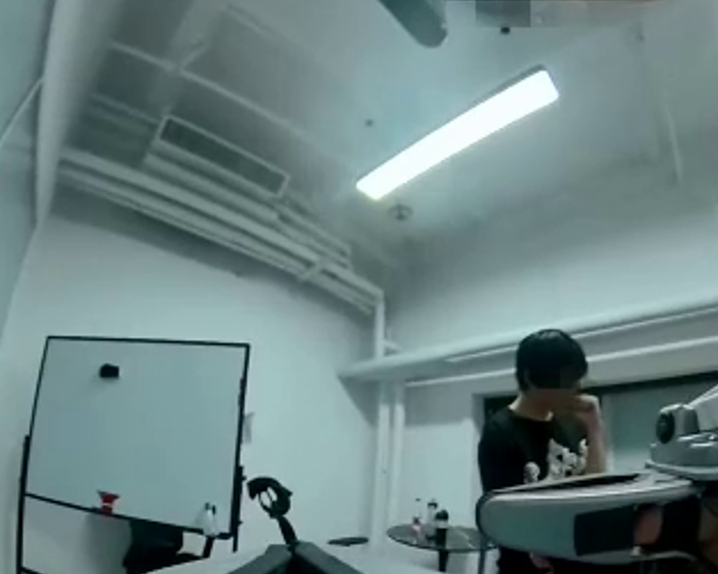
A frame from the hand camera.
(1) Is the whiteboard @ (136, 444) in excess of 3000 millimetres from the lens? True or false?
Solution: False.
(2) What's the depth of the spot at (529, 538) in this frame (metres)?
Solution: ~0.135 metres.
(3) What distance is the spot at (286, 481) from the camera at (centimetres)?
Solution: ~247.2 centimetres.
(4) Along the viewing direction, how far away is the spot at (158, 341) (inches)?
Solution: ~59.0 inches.
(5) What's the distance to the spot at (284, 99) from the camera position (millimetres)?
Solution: ~2301 millimetres.
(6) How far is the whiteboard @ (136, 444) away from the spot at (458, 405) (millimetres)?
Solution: ~2551 millimetres.
